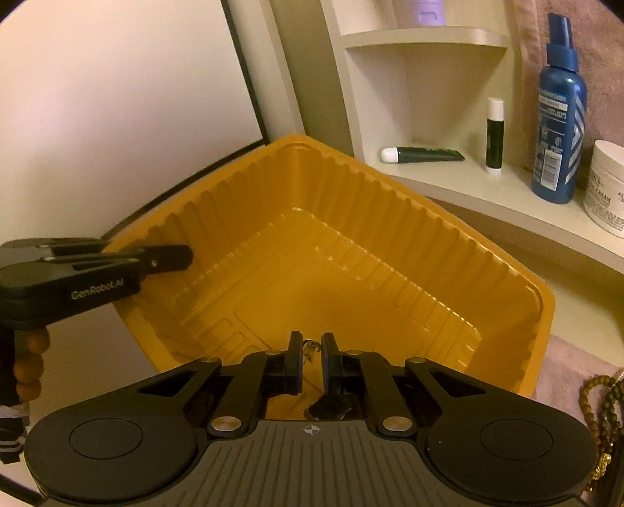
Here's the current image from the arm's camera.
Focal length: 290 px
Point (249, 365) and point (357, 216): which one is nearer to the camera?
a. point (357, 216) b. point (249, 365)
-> b. point (249, 365)
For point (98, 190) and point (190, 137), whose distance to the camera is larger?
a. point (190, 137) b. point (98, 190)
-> a. point (190, 137)
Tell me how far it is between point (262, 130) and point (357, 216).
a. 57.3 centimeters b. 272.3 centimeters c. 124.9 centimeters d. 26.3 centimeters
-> d. 26.3 centimeters
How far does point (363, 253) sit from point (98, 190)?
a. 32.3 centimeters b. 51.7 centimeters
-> a. 32.3 centimeters
